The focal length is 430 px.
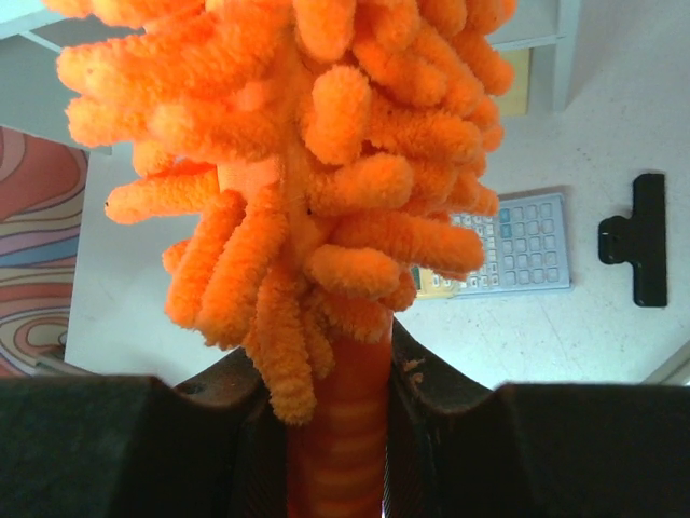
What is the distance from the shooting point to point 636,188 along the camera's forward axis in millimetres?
323

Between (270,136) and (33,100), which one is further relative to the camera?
(33,100)

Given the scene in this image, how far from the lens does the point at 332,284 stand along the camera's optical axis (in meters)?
0.075

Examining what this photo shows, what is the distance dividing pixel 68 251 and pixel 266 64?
2.415ft

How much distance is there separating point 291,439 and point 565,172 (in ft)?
1.130

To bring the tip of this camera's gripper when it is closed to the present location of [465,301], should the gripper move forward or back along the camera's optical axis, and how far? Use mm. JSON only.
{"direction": "forward", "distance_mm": 231}

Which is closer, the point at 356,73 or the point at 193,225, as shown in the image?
the point at 356,73

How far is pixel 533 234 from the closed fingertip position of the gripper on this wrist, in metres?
0.252

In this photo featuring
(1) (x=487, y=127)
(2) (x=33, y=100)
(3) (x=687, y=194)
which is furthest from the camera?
(2) (x=33, y=100)

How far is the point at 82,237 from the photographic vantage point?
0.614 meters

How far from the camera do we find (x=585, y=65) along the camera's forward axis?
34.8 centimetres

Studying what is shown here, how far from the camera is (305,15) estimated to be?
0.205 feet

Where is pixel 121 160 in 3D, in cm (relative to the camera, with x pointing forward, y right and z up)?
(58.4, -30.7, 14.2)

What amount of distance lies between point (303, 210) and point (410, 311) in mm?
339

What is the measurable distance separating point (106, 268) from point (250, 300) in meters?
0.610

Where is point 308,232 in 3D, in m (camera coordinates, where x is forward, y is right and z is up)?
(0.076, -0.006, 0.006)

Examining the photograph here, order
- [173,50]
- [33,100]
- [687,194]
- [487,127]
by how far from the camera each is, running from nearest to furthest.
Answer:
[173,50] < [487,127] < [687,194] < [33,100]

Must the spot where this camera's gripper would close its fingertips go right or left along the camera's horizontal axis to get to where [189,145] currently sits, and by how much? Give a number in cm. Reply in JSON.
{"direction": "left", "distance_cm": 2.1}

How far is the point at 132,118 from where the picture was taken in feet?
0.217

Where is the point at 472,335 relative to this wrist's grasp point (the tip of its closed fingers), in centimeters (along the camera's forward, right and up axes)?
(22.8, 11.6, -4.6)

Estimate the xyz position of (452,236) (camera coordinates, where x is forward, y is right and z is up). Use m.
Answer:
(0.077, 0.020, 0.005)

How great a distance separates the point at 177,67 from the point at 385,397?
6.8 centimetres

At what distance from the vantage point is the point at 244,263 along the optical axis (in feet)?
0.223

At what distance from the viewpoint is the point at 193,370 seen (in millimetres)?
514

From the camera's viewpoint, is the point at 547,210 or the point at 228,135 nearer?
the point at 228,135

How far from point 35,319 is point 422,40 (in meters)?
0.750

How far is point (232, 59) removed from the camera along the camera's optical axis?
0.063 m
